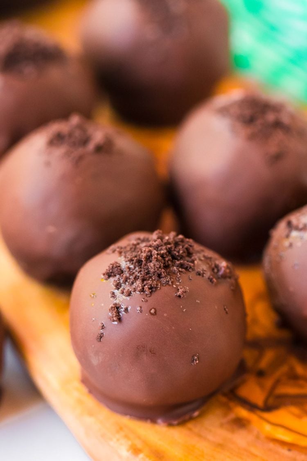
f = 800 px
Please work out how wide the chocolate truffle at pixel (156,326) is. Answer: 3.2 cm
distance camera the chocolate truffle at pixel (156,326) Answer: 14.2 cm
